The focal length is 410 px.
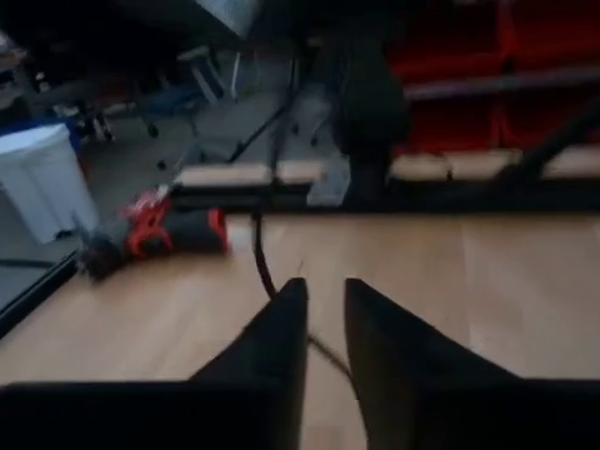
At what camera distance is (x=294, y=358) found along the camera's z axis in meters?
0.065

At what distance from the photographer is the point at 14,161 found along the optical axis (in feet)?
6.941

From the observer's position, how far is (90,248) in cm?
49.6

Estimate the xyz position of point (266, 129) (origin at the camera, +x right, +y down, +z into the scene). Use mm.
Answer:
(-301, -860, 3644)

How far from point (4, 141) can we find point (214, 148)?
1.435 m

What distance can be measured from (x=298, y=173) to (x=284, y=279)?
10.82 inches

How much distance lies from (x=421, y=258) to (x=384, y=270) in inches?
1.74

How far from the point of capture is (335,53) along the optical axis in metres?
0.450

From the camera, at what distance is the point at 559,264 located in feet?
1.302

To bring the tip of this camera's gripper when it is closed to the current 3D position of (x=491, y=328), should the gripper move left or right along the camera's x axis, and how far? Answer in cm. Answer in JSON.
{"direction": "right", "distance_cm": 15.4}

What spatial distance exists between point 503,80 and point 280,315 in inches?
71.55

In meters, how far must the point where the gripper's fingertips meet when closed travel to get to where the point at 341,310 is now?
0.289

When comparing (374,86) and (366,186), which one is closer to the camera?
(374,86)

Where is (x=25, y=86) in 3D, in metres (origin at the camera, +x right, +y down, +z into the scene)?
(-2.054, -1.034, 2.948)

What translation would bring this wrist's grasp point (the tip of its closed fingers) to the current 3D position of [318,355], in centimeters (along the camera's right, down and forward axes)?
(0.8, 9.2, 23.6)

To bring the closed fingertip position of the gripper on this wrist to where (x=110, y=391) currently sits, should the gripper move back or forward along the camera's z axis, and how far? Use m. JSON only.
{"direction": "back", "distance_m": 0.075}

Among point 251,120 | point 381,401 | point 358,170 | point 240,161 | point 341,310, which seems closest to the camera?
point 381,401

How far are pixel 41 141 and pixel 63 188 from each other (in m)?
0.304

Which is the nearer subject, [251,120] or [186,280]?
[186,280]

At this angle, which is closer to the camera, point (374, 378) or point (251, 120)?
point (374, 378)

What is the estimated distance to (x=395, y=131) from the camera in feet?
1.531

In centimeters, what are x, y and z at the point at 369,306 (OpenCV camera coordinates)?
(1.5, 1.8, 8.7)

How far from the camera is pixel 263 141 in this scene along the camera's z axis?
11.081 ft

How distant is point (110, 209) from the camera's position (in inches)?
108.56

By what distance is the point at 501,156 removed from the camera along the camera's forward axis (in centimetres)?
60.9

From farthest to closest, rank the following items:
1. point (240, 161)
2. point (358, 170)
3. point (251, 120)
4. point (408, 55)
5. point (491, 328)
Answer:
1. point (251, 120)
2. point (240, 161)
3. point (408, 55)
4. point (358, 170)
5. point (491, 328)

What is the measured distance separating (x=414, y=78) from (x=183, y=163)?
208.0 centimetres
